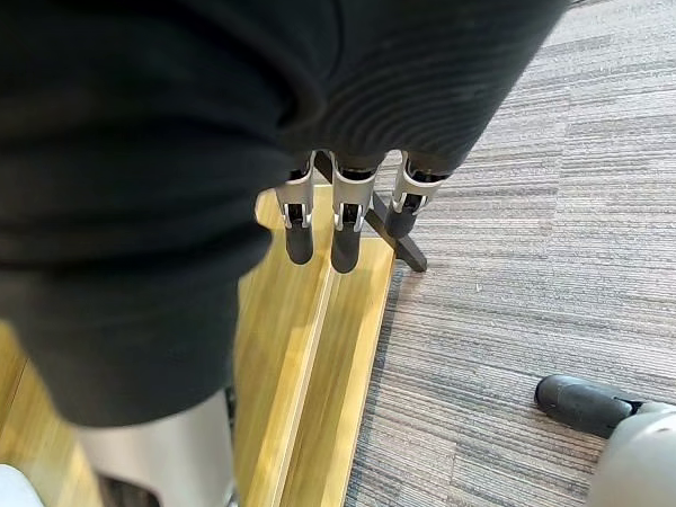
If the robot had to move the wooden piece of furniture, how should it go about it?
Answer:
Grip it firmly and move it slowly, without scratching the wood.
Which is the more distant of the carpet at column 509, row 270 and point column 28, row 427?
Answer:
carpet at column 509, row 270
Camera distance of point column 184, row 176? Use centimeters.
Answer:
4.3
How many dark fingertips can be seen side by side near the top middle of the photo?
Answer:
Three fingertips
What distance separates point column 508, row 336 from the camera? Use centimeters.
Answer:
52.6
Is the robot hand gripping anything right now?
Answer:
No, it doesn't appear to be holding anything.
